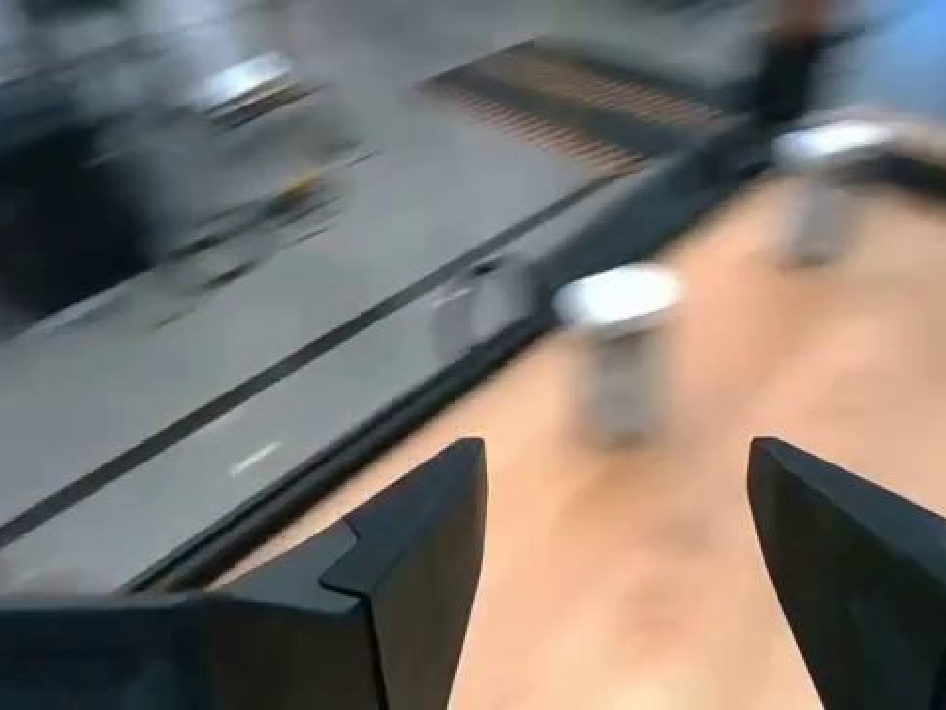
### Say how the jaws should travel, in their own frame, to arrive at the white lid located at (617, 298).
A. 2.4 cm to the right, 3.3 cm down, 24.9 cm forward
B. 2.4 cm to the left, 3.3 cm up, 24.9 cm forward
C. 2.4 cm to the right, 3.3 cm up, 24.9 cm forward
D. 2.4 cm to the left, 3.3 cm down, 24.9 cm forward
A

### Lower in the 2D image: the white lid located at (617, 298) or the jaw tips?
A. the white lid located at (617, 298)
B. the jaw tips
B

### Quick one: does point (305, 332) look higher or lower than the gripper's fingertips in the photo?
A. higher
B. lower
A

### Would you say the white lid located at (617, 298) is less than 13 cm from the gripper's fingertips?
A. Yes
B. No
B

